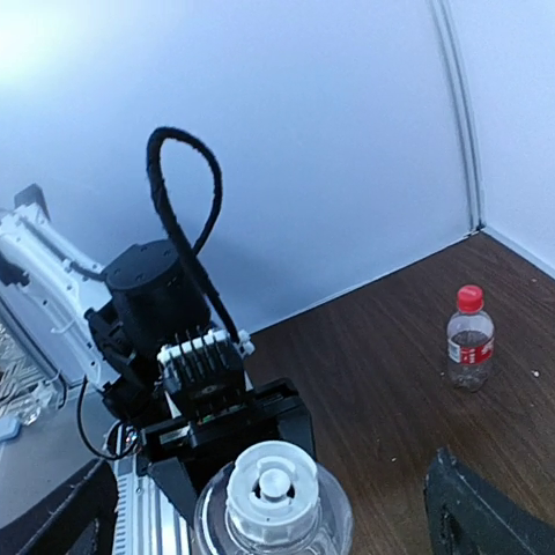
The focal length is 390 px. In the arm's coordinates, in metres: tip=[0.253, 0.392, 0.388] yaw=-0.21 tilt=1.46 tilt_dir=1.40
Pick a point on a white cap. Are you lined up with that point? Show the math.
White cap: pixel (274, 486)
Where the gripper would land if lowered vertically: (302, 525)
Gap right in the picture ≈ -0.007 m
Gap up in the picture ≈ 0.012 m
Picture right, in the arm's axes = (cos(yaw), sin(yaw)) = (cos(-0.21), sin(-0.21)) = (0.978, -0.208)
Picture up, in the arm's axes = (-sin(yaw), cos(yaw)) = (0.208, 0.978)
Move = gap right × picture right + gap up × picture up = -0.007 × (0.978, -0.208) + 0.012 × (0.208, 0.978) = (-0.004, 0.013) m
Goal = tip + move = (0.253, 0.392) + (-0.004, 0.013) = (0.249, 0.405) m
Distance to move = √((-0.004)² + 0.013²) = 0.014 m
Lined up (within 0.02 m)? 0.014 < 0.02, so yes
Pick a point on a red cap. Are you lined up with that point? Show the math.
Red cap: pixel (470, 295)
Where the gripper would land if lowered vertically: (302, 525)
Gap right in the picture ≈ 0.175 m
Gap up in the picture ≈ 0.291 m
Picture right, in the arm's axes = (cos(yaw), sin(yaw)) = (cos(-0.21), sin(-0.21)) = (0.978, -0.208)
Picture up, in the arm's axes = (-sin(yaw), cos(yaw)) = (0.208, 0.978)
Move = gap right × picture right + gap up × picture up = 0.175 × (0.978, -0.208) + 0.291 × (0.208, 0.978) = (0.232, 0.248) m
Goal = tip + move = (0.253, 0.392) + (0.232, 0.248) = (0.485, 0.640) m
Distance to move = √(0.232² + 0.248²) = 0.340 m
Lined up (within 0.02 m)? 0.340 ≥ 0.02, so no
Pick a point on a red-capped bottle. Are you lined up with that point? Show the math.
Red-capped bottle: pixel (470, 326)
Where the gripper would land if lowered vertically: (302, 525)
Gap right in the picture ≈ 0.172 m
Gap up in the picture ≈ 0.284 m
Picture right, in the arm's axes = (cos(yaw), sin(yaw)) = (cos(-0.21), sin(-0.21)) = (0.978, -0.208)
Picture up, in the arm's axes = (-sin(yaw), cos(yaw)) = (0.208, 0.978)
Move = gap right × picture right + gap up × picture up = 0.172 × (0.978, -0.208) + 0.284 × (0.208, 0.978) = (0.227, 0.242) m
Goal = tip + move = (0.253, 0.392) + (0.227, 0.242) = (0.480, 0.634) m
Distance to move = √(0.227² + 0.242²) = 0.332 m
Lined up (within 0.02 m)? 0.332 ≥ 0.02, so no
